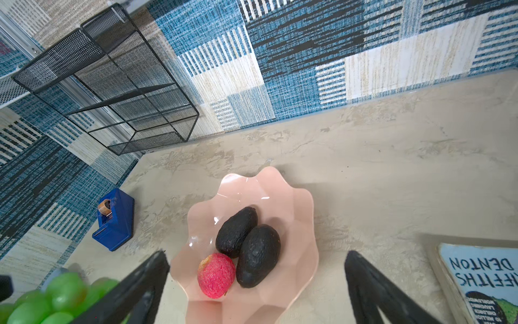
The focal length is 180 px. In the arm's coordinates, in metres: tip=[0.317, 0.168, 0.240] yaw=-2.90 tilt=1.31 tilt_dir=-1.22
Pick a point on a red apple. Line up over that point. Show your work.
Red apple: at (216, 274)
Going straight down, the gripper lands: below the image
Gap right in the image ≈ -0.128 m
Gap up in the image ≈ 0.055 m
Image right, in the arm's axes = (cos(yaw), sin(yaw)) = (cos(-2.90), sin(-2.90)) = (-0.971, -0.239)
Image up, in the arm's axes = (-sin(yaw), cos(yaw)) = (0.239, -0.971)
Move = gap right × image right + gap up × image up = -0.128 × (-0.971, -0.239) + 0.055 × (0.239, -0.971) = (0.137, -0.023) m
Goal = tip + move = (0.317, 0.168) + (0.137, -0.023) = (0.454, 0.145) m
Distance to move = √(0.137² + (-0.023)²) = 0.139 m
Lined up already (within 0.02 m)? 0.139 ≥ 0.02, so no
